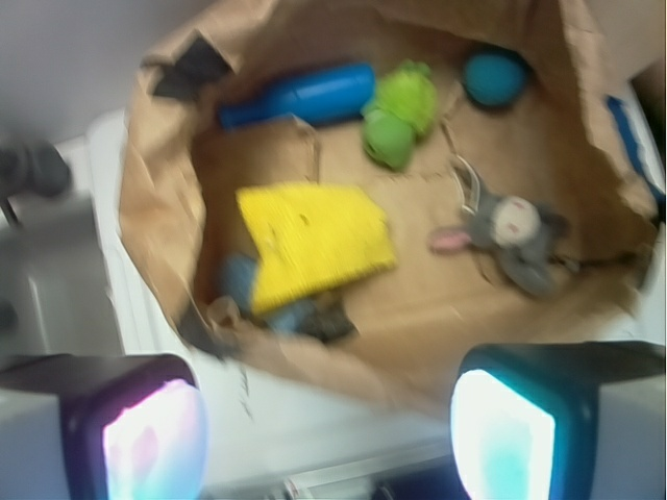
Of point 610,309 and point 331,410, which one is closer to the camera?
point 610,309

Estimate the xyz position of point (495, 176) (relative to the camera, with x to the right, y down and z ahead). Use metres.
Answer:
(0.128, -0.056, 0.241)

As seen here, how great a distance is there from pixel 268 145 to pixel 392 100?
0.090 metres

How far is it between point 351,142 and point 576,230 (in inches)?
6.40

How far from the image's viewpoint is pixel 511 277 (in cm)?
22.7

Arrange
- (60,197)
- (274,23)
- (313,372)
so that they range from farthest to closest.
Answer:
(60,197), (274,23), (313,372)

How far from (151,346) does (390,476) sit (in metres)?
0.198

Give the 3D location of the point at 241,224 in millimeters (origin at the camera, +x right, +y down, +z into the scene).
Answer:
(-54, -22, 244)

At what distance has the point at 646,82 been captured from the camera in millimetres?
235

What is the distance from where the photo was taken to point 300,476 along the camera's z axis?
0.780 feet

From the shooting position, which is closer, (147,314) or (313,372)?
(313,372)

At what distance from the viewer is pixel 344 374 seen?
0.122 metres

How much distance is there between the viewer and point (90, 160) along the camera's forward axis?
10.87 inches

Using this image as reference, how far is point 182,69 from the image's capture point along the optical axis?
0.508 feet

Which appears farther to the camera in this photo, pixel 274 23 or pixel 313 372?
pixel 274 23

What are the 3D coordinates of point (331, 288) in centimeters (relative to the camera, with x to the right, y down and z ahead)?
(1.0, 2.2, 23.2)

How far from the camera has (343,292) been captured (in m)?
0.237

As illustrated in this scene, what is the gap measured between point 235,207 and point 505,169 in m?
0.196

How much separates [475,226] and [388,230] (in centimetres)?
5.7

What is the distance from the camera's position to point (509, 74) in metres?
0.212

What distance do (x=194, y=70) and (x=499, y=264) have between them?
21.4 cm

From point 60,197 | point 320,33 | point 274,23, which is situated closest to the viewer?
point 274,23

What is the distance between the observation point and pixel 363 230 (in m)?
0.210
